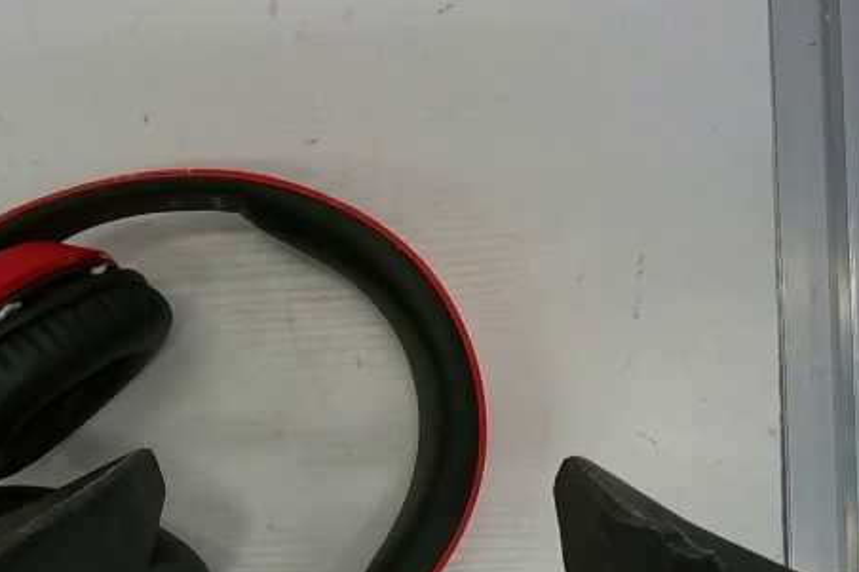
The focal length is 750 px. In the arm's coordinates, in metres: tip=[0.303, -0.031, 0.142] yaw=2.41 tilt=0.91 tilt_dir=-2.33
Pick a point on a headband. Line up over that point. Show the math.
Headband: pixel (445, 400)
Where the gripper would land: (362, 441)
Gap right in the image ≈ 0.029 m
Gap up in the image ≈ 0.015 m
Image right, in the arm's axes = (cos(yaw), sin(yaw)) = (cos(2.41), sin(2.41)) = (-0.744, 0.668)
Image up, in the arm's axes = (-sin(yaw), cos(yaw)) = (-0.668, -0.744)
Move = gap right × image right + gap up × image up = 0.029 × (-0.744, 0.668) + 0.015 × (-0.668, -0.744) = (-0.032, 0.008) m
New position = tip + move = (0.303, -0.031) + (-0.032, 0.008) = (0.271, -0.023) m
Length of the move = √((-0.032)² + 0.008²) = 0.033 m
Lined up before the move (within 0.02 m)? 0.033 ≥ 0.02, so no
